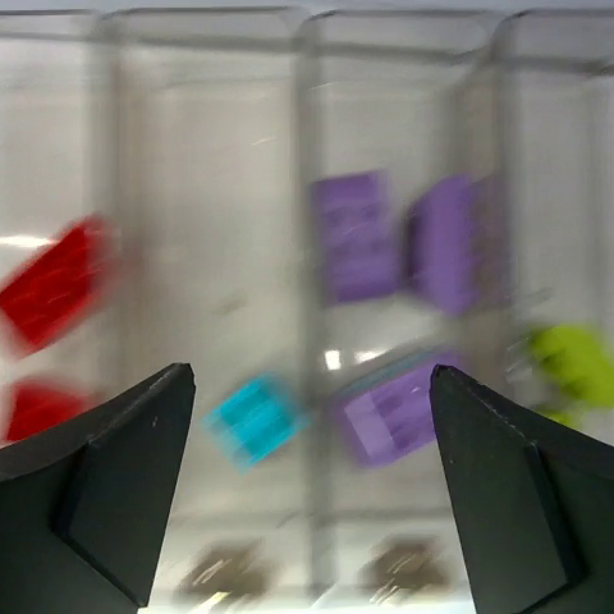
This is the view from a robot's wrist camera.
> As the wrist camera sees it, which direction, right or left, takes the gripper away from contact with the red lego brick at [47, 297]?
Right
> From the camera's view, would pushing the red lego brick at [47, 297] on its right side make it slide toward the purple brick at [385, 421]?
No
